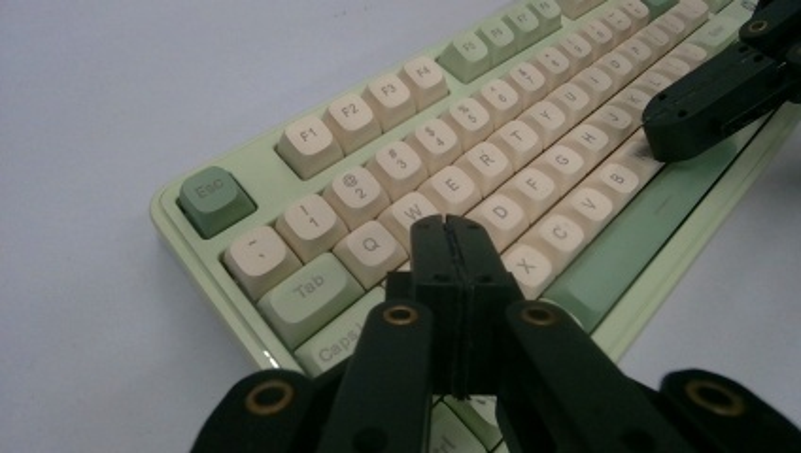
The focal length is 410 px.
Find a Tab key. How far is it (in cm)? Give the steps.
Position in the image: (308, 287)
Endpoints: (274, 326), (346, 272)
Size in the image = sqrt((346 - 274)^2 + (326 - 272)^2) = 90 px
Actual size: about 2.6 cm
Distance = focal length * actual size / size in the image = 410 * 2.6 / 90 = 11.8 cm
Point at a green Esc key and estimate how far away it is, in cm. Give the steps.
Position in the image: (214, 195)
Endpoints: (196, 174), (230, 225)
Size in the image = sqrt((230 - 196)^2 + (225 - 174)^2) = 61 px
Actual size: about 1.9 cm
Distance = focal length * actual size / size in the image = 410 * 1.9 / 61 = 12.8 cm
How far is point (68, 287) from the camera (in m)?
0.15
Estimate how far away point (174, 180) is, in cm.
14.1
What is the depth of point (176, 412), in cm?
12.9
